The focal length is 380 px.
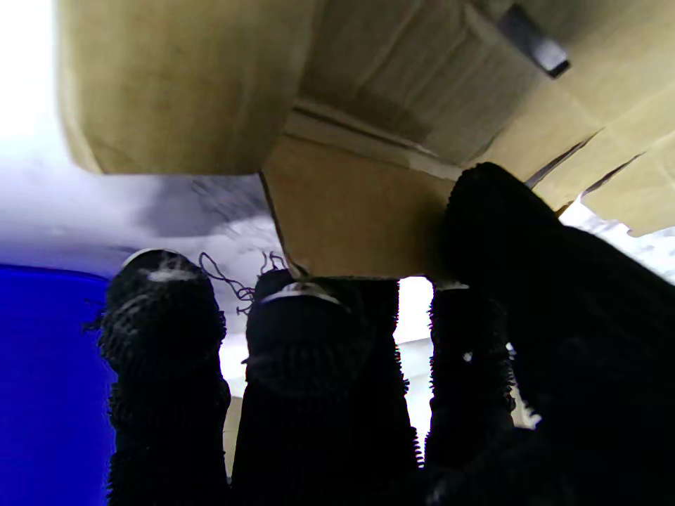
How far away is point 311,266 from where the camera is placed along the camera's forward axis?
77mm

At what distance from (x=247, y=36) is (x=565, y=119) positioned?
9.1cm

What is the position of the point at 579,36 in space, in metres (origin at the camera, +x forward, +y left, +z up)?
(0.083, -0.055, 0.049)

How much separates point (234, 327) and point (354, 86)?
0.183 metres

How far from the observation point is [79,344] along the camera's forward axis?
0.128 m

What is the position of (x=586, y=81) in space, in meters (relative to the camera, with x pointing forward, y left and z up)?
(0.096, -0.065, 0.045)

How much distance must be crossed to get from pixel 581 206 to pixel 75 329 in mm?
199

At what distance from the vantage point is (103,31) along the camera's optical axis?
0.213ft

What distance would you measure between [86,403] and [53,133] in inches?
3.31

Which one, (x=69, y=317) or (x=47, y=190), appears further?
(x=69, y=317)

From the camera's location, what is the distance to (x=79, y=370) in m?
0.125

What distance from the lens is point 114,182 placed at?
99 millimetres

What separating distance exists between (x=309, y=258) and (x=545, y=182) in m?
0.105

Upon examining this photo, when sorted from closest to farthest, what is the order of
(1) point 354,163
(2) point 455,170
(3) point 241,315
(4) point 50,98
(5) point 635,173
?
(4) point 50,98, (1) point 354,163, (2) point 455,170, (5) point 635,173, (3) point 241,315

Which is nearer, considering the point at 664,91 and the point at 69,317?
the point at 664,91

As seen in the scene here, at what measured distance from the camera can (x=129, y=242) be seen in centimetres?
12.6

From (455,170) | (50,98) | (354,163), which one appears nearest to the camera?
(50,98)

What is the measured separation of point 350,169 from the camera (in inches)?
3.71

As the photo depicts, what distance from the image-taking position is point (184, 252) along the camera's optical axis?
13.9 cm

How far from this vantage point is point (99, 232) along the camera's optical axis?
0.388ft

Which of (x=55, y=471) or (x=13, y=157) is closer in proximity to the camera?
(x=13, y=157)

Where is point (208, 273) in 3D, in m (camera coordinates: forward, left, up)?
(0.159, 0.052, -0.008)

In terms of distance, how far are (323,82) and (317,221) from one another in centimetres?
2.9
